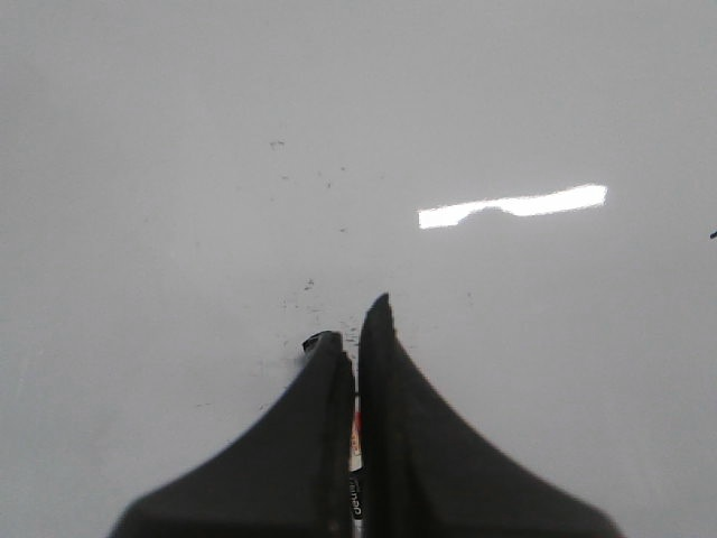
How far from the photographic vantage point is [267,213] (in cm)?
35.7

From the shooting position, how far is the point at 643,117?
13.70 inches

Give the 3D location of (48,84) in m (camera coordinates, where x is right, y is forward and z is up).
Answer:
(-0.206, 0.367, 0.106)

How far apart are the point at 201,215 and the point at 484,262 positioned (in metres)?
0.18

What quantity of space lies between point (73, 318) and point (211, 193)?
121 mm

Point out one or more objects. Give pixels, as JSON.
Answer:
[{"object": "marker", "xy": [355, 447]}]

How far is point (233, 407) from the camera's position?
35.4 centimetres

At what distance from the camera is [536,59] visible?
1.159 feet

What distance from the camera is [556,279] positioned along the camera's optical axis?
347 millimetres

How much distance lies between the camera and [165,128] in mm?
362

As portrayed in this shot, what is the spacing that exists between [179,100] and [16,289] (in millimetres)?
164

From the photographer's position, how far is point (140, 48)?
367 mm

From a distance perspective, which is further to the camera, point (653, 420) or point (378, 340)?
point (653, 420)

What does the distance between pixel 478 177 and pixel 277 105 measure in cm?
13.9

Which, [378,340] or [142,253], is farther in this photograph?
[142,253]

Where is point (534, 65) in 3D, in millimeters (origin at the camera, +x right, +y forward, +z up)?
(112, 353, 114)

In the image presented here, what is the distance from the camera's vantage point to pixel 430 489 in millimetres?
61

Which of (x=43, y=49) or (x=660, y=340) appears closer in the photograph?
(x=660, y=340)
